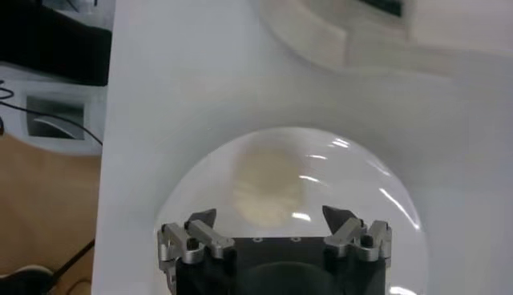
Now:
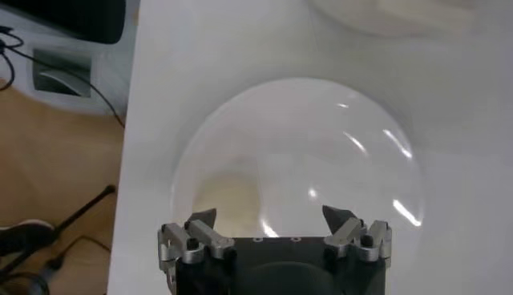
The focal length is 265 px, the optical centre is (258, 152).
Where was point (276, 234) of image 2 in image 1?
hidden
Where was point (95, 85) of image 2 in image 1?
[88, 127]
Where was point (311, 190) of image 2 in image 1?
hidden
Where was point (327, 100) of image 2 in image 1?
[308, 144]
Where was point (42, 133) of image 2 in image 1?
[39, 176]
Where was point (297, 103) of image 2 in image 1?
[277, 150]
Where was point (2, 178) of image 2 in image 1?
[0, 224]
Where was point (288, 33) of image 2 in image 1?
[262, 77]
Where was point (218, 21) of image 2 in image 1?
[190, 71]
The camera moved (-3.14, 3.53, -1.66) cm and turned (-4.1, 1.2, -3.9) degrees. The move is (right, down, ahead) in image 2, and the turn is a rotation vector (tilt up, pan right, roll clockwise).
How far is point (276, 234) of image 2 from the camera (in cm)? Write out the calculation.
Same point in image 1: hidden, so can't triangulate
Estimated depth: about 34.2 cm
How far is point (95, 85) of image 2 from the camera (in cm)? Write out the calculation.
Same point in image 1: (88, 127)
Lens distortion: small
With the camera's turn undone = (88, 127) rotated by (4.1, -1.2, 3.9) degrees = (81, 95)
Shift in x = 81 - 95 = -14 px
Pixels from centre = 81 - 258 = -177 px
Depth = (focal length * move right - pixels from centre * move ahead) / shift = (265 * (-3.14) - (-177) * (-1.66)) / (-14) = (-832.1 - 293.82) / (-14) = -1125.92 / (-14) = 80.4 cm
